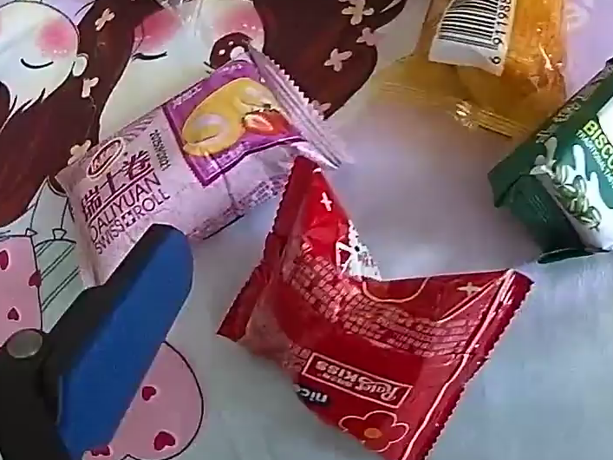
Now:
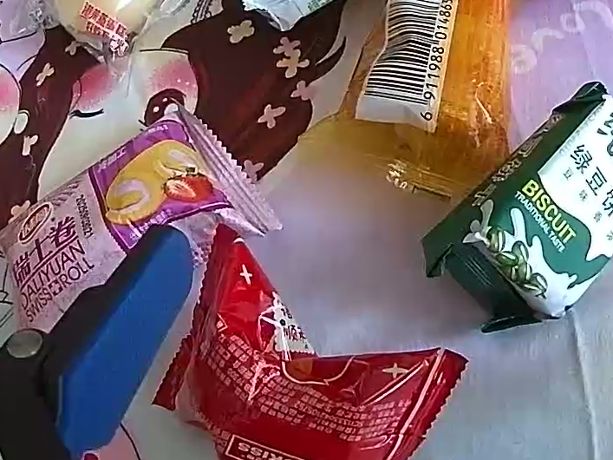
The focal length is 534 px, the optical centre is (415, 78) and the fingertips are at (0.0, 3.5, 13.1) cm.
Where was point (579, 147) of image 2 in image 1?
out of view
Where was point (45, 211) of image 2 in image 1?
[116, 146]
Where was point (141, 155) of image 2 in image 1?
[218, 91]
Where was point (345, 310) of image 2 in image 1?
[415, 238]
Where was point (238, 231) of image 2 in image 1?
[315, 162]
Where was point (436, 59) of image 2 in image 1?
[504, 9]
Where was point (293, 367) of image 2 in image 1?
[372, 287]
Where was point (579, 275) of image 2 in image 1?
out of view
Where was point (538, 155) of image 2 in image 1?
[596, 99]
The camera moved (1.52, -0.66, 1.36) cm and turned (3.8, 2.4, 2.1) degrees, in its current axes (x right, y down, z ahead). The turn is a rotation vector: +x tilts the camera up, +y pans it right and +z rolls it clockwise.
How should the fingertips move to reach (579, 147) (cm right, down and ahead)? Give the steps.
Same point in image 1: out of view, so can't triangulate
Depth by eye ≈ 14.5 cm
Right of the camera ≈ 4.6 cm
Down from the camera ≈ 2.0 cm
From the fingertips = (right, down, depth) − fingertips = (4.6, 2.0, 14.5) − (0.0, 3.5, 13.1) = (4.6, -1.5, 1.4) cm
Between the fingers? no
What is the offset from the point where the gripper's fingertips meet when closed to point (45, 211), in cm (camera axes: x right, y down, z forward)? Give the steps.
Same point in image 1: (116, 146)
Lens distortion: too large to triangulate
Depth by eye ≈ 14.6 cm
Right of the camera ≈ -12.6 cm
Down from the camera ≈ 4.5 cm
From the fingertips = (right, down, depth) − fingertips = (-12.6, 4.5, 14.6) − (0.0, 3.5, 13.1) = (-12.6, 1.0, 1.5) cm
Between the fingers? no
